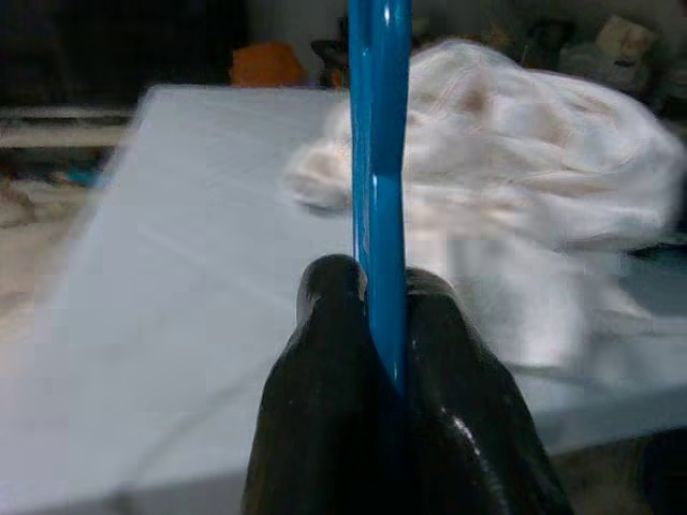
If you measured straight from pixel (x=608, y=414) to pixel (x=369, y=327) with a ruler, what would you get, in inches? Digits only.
8.1
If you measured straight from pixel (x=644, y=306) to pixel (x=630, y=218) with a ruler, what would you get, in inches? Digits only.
3.1
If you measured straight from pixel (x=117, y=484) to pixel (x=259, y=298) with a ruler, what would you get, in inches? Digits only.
4.6
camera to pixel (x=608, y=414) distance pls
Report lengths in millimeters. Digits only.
217
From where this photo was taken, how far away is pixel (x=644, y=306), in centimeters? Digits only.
30.4
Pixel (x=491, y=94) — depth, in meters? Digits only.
0.334
